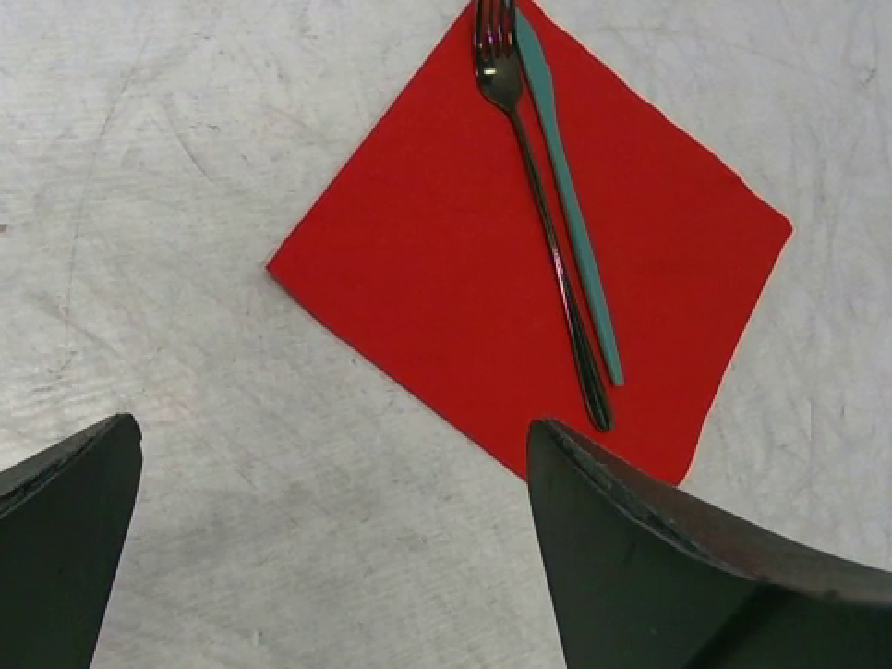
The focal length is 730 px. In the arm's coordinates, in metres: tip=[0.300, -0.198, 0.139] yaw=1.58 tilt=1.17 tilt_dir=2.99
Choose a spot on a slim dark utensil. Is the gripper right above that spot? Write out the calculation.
Slim dark utensil: at (497, 58)
Spot straight below the gripper: (232, 477)
Offset right in the picture: about 0.110 m
Offset up in the picture: about 0.193 m
Picture right, in the arm's axes = (cos(yaw), sin(yaw)) = (cos(1.58), sin(1.58)) = (-0.009, 1.000)
Picture up, in the arm's axes = (-sin(yaw), cos(yaw)) = (-1.000, -0.009)
Move = offset right * picture right + offset up * picture up = 0.110 * (-0.009, 1.000) + 0.193 * (-1.000, -0.009) = (-0.194, 0.108) m
Target = tip + move = (0.300, -0.198) + (-0.194, 0.108) = (0.106, -0.090) m
Distance to move = sqrt((-0.194)^2 + 0.108^2) = 0.222 m
Lined up (within 0.02 m)? 0.222 >= 0.02, so no
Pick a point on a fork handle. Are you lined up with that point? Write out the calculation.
Fork handle: at (595, 400)
Spot straight below the gripper: (232, 477)
Offset right in the picture: about 0.155 m
Offset up in the picture: about 0.039 m
Picture right, in the arm's axes = (cos(yaw), sin(yaw)) = (cos(1.58), sin(1.58)) = (-0.009, 1.000)
Picture up, in the arm's axes = (-sin(yaw), cos(yaw)) = (-1.000, -0.009)
Move = offset right * picture right + offset up * picture up = 0.155 * (-0.009, 1.000) + 0.039 * (-1.000, -0.009) = (-0.040, 0.155) m
Target = tip + move = (0.300, -0.198) + (-0.040, 0.155) = (0.260, -0.043) m
Distance to move = sqrt((-0.040)^2 + 0.155^2) = 0.160 m
Lined up (within 0.02 m)? 0.160 >= 0.02, so no
